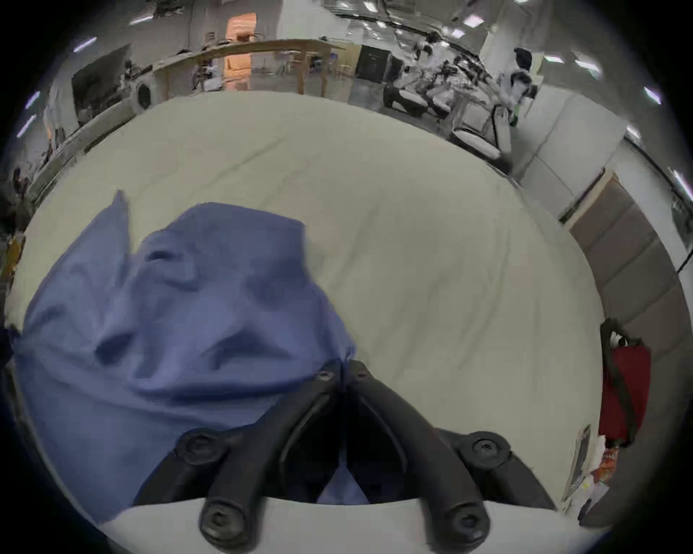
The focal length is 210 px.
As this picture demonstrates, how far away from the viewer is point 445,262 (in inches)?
7.96

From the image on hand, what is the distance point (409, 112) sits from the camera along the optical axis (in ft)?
7.600

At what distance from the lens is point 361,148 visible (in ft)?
1.027

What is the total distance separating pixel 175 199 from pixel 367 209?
222 millimetres

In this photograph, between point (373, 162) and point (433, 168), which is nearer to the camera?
point (373, 162)

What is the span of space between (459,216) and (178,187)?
0.382 metres

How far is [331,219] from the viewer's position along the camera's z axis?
0.196m

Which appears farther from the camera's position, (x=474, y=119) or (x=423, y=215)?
(x=474, y=119)

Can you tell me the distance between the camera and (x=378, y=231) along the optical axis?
202mm

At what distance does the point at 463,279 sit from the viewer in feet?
0.647

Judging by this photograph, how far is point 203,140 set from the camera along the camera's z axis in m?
0.246

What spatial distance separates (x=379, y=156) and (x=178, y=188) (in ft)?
1.013

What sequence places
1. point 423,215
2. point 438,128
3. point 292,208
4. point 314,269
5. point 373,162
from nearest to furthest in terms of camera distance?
point 314,269 < point 292,208 < point 423,215 < point 373,162 < point 438,128

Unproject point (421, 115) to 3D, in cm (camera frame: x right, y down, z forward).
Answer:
(115.3, -248.7, 238.2)

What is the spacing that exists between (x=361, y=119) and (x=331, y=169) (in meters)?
0.342

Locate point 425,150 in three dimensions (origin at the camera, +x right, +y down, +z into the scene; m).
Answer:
(0.189, -0.306, 0.410)

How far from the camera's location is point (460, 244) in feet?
0.749

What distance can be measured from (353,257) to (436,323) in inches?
3.69

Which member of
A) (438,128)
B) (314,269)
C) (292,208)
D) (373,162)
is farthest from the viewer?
(438,128)

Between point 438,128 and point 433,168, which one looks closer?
point 433,168

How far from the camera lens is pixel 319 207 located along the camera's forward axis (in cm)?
20.1

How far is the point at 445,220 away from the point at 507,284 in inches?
4.71

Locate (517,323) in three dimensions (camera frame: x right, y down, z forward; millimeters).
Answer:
(205, 56, 185)
